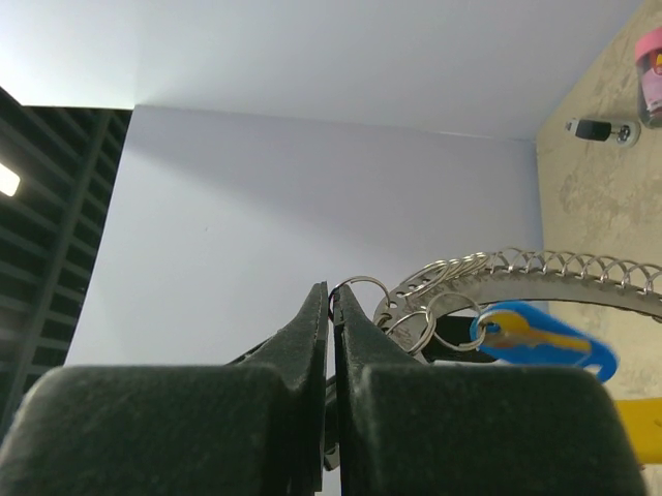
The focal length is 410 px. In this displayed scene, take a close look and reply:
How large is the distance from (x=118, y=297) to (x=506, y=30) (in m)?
0.855

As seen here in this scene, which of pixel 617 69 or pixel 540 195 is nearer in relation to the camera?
pixel 617 69

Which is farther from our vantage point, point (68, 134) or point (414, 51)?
point (68, 134)

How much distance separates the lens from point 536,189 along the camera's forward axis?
35.32 inches

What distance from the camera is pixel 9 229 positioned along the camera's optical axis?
198.4cm

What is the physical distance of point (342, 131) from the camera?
3.039 feet

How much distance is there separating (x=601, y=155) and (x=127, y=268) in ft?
2.912

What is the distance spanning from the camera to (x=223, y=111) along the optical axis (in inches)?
36.06

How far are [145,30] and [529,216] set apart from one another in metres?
0.837

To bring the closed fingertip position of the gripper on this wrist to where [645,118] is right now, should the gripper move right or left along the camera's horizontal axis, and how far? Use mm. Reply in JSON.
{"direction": "right", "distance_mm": 388}

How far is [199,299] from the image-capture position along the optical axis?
0.803 meters

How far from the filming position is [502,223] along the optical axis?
2.857 feet

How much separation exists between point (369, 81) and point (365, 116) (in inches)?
4.37

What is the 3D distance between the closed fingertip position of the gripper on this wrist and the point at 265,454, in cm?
11.5

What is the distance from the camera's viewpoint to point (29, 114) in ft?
6.441

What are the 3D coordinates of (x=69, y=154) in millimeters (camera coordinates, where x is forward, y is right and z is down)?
(2236, -1493, -554)

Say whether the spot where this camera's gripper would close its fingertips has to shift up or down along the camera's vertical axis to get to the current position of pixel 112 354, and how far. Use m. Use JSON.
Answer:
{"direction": "down", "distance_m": 0.177}

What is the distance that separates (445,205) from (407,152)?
15.0 cm

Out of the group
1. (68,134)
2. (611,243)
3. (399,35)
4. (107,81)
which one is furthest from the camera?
(68,134)

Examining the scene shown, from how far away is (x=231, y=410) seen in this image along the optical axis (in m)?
0.032

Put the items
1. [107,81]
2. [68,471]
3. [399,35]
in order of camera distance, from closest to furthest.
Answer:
[68,471] < [399,35] < [107,81]

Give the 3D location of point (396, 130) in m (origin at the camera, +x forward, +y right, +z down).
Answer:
(0.934, 0.136, -0.283)

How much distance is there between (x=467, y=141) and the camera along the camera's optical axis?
933mm

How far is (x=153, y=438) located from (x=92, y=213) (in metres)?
2.905

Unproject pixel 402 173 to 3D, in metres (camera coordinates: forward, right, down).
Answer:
(0.903, 0.145, -0.179)

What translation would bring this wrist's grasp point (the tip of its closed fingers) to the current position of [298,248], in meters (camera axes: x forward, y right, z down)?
(0.694, -0.080, -0.027)

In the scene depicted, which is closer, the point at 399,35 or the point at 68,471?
the point at 68,471
